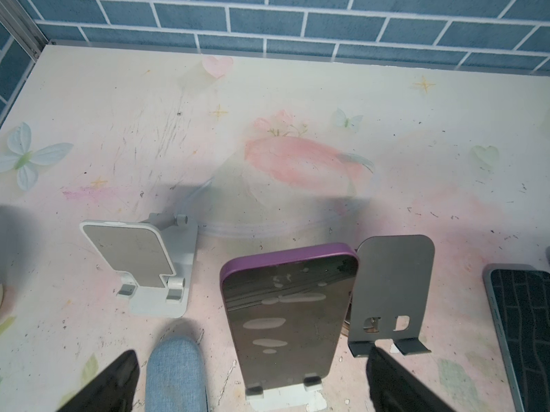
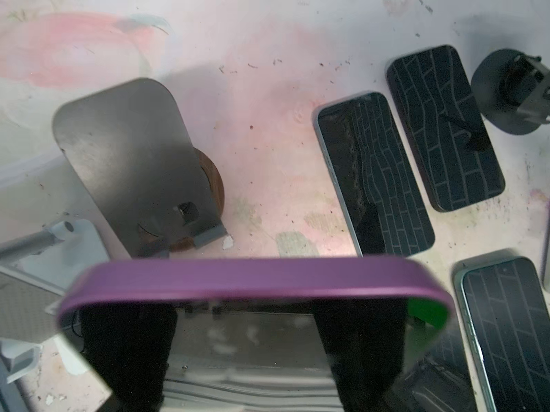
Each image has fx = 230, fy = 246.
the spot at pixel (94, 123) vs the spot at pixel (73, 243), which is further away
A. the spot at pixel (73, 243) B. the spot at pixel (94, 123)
A
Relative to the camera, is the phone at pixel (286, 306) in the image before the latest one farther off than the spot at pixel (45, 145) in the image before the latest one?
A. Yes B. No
B
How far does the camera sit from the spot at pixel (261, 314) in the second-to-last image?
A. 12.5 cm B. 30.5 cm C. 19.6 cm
A
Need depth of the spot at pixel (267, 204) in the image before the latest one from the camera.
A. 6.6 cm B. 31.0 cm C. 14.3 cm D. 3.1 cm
B
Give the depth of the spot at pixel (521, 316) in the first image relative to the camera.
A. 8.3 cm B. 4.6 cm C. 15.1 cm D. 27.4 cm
D
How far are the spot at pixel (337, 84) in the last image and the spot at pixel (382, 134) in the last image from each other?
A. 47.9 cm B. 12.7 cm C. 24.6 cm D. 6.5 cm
D
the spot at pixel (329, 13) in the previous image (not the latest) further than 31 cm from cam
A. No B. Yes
B
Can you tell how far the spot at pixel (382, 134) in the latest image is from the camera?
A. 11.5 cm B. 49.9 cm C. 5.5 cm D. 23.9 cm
D
